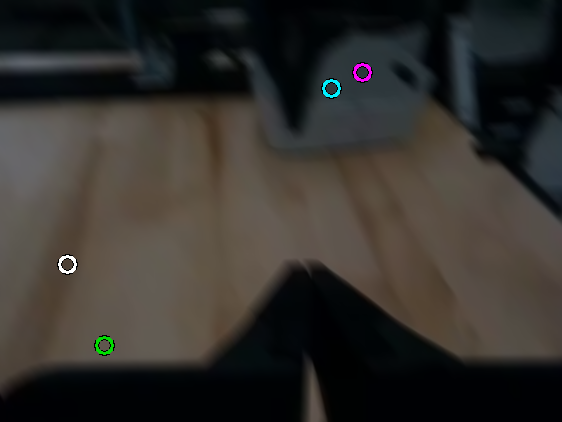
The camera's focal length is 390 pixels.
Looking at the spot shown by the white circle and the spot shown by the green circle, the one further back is the spot shown by the white circle.
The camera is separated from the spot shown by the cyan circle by 53.0cm.
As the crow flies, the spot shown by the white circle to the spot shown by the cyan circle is 38.8cm.
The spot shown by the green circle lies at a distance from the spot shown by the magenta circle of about 45.3cm.
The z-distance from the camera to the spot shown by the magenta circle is 53.1cm.
